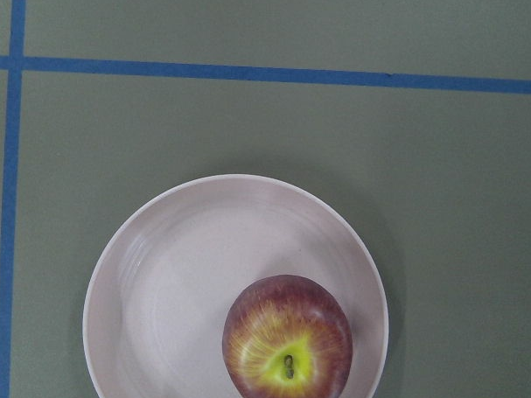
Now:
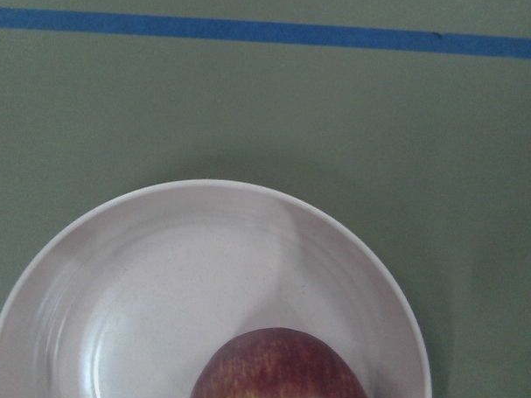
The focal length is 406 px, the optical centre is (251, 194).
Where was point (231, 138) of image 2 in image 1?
[247, 147]
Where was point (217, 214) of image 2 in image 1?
[239, 199]
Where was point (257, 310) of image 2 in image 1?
[268, 267]
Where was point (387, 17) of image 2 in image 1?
[353, 64]
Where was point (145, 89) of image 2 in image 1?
[188, 114]
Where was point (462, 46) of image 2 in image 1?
[405, 82]
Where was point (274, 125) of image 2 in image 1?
[277, 138]
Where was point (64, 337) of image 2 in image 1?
[132, 288]
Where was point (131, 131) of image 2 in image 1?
[178, 144]
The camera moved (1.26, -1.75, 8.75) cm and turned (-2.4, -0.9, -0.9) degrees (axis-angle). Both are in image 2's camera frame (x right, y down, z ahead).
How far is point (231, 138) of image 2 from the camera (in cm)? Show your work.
In image 1: (247, 147)
Lens distortion: small
Corrected for the turn = (247, 147) rotated by (2.4, 0.9, 0.9) degrees = (254, 130)
Shift in x = 254 - 231 = 23 px
Pixels from centre = 254 - 251 = 3 px
Depth = (focal length × move right - pixels from centre × move ahead) / shift = (406 × 1.26 - 3 × 8.75) / 23 = (511.56 - 26.25) / 23 = 485.31 / 23 = 21.1 cm
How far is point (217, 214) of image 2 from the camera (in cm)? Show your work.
In image 1: (239, 199)
Lens distortion: small
Corrected for the turn = (239, 199) rotated by (2.4, 0.9, 0.9) degrees = (245, 182)
Shift in y = 182 - 214 = -32 px
Pixels from centre = 182 - 194 = -12 px
Depth = (focal length × move down - pixels from centre × move ahead) / shift = (406 × (-1.75) - (-12) × 8.75) / (-32) = (-710.5 - (-105)) / (-32) = -605.5 / (-32) = 18.9 cm
